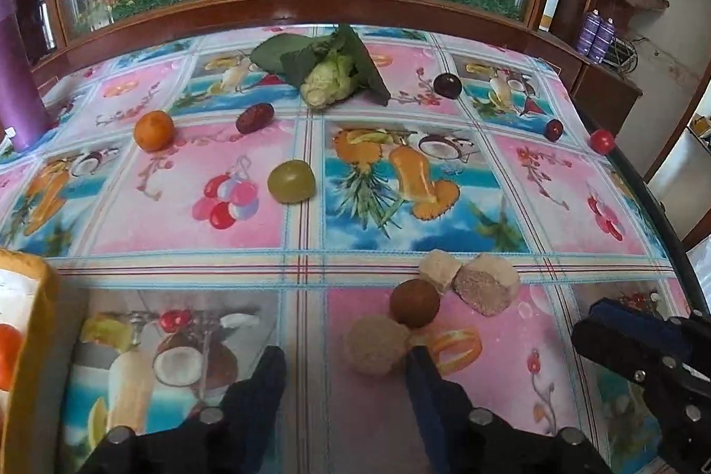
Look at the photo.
To give the green fruit at (x=292, y=180) more sideways clearance from the pale cut block at (x=438, y=267), which way should the green fruit at (x=292, y=180) be slid in the image, right or left?
Answer:
Left
After swapping the pale cut block at (x=438, y=267) with the green fruit at (x=292, y=180), is the green fruit at (x=292, y=180) on the left or right side of the pale cut block at (x=438, y=267), as seen by the camera?
Answer:
Right
If you index the photo as a matrix with rows counted from the top, does the green fruit at (x=292, y=180) sit in an earlier row than the pale cut block at (x=438, y=267)?
Answer:
Yes
